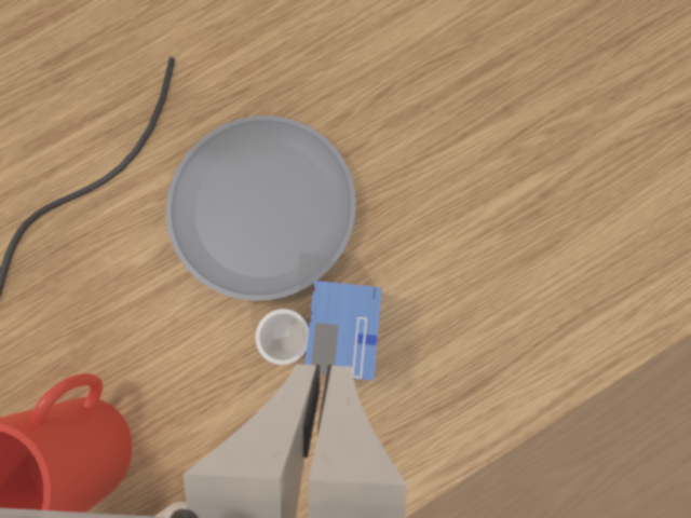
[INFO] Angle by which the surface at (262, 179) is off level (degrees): 0 degrees
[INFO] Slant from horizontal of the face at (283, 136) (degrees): 28 degrees
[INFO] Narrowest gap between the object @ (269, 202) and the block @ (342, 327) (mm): 5 millimeters
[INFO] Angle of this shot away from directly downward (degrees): 9 degrees
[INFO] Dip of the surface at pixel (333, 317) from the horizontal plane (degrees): 0 degrees
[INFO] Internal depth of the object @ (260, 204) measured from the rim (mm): 13 millimeters
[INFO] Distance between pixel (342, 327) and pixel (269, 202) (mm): 152 millimeters
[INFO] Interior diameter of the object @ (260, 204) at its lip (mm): 173 millimeters
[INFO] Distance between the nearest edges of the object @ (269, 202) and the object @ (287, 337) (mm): 14 millimeters
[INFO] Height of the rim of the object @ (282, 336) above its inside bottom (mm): 30 millimeters
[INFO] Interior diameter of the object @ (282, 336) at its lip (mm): 40 millimeters
